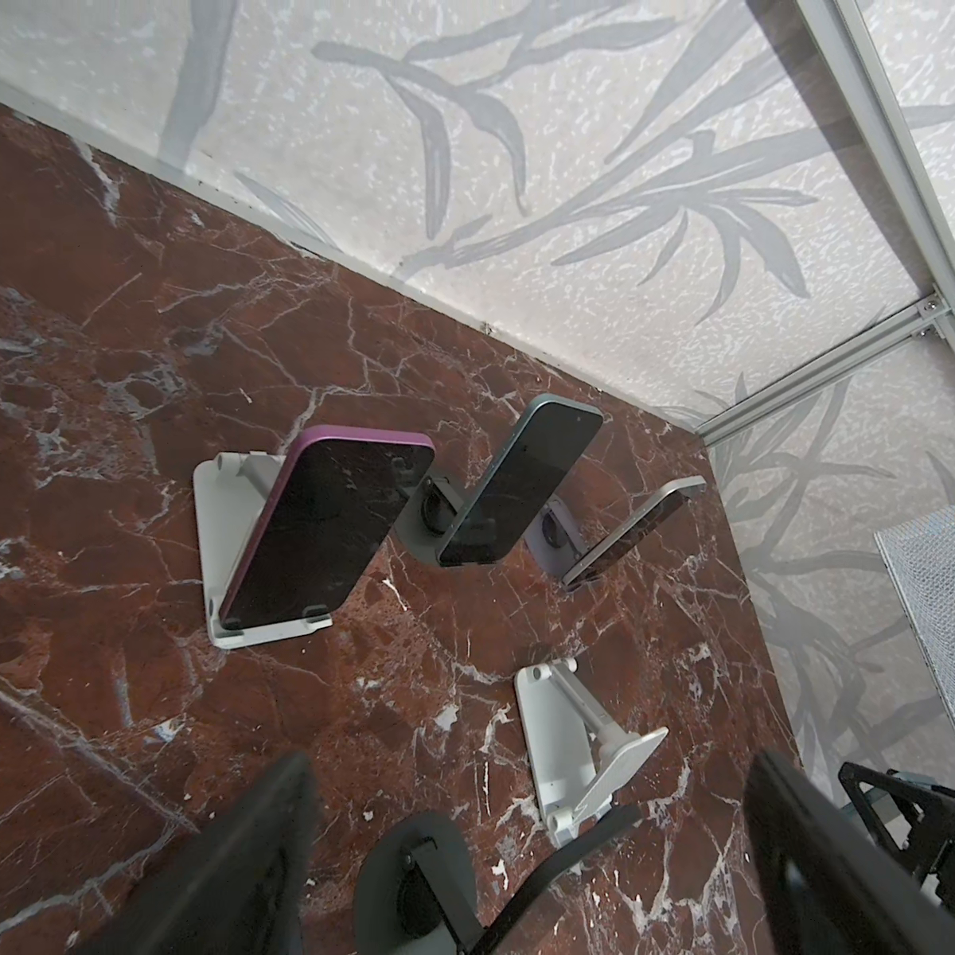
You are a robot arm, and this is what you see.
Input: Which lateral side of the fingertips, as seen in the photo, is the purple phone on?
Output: left
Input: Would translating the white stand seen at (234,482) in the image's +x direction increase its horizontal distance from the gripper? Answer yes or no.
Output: no
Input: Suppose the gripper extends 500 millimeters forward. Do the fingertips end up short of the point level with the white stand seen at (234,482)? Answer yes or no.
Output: no
